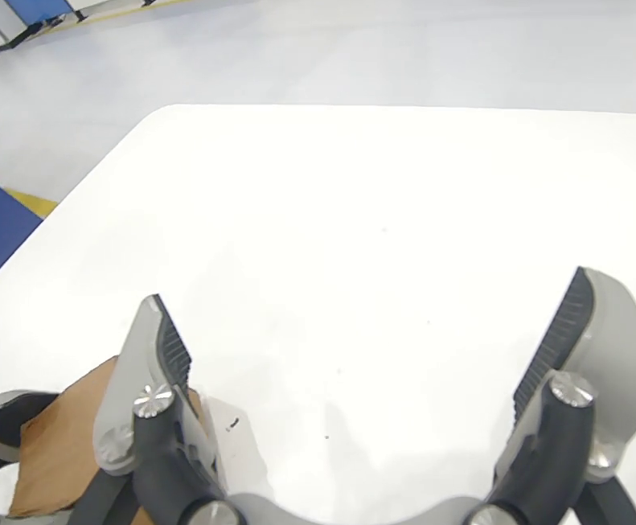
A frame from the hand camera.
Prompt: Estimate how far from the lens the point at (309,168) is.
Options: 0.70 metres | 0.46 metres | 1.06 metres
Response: 0.46 metres

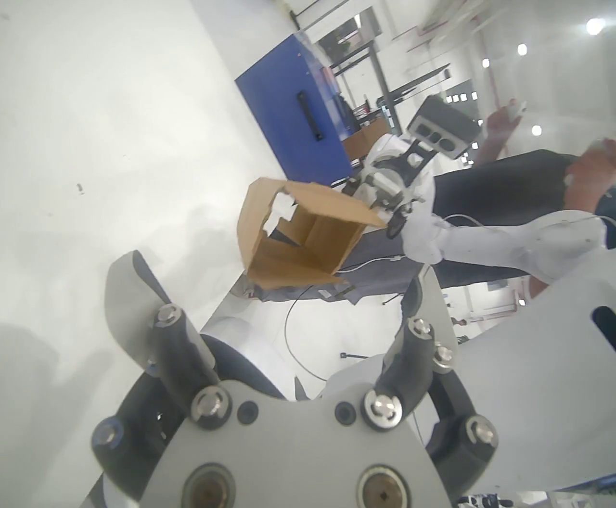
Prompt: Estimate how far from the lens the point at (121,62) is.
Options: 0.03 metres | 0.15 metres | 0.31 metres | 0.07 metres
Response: 0.31 metres

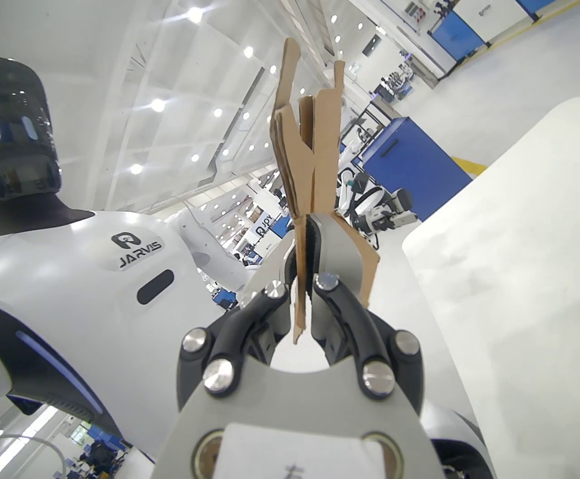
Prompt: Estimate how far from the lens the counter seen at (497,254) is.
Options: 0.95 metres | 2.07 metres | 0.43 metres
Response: 0.43 metres

